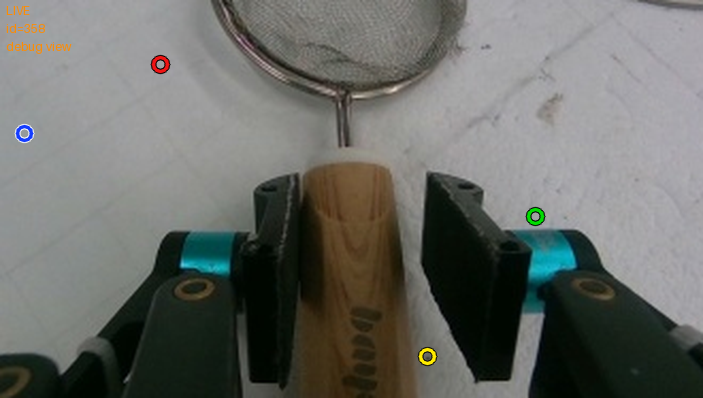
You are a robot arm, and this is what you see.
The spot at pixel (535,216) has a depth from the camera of 123 millimeters.
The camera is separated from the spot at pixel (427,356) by 110 millimeters.
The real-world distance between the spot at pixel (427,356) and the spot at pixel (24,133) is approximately 114 millimeters.
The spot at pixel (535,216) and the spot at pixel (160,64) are 107 millimeters apart.
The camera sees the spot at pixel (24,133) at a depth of 111 millimeters.
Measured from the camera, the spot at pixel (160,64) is 121 millimeters away.
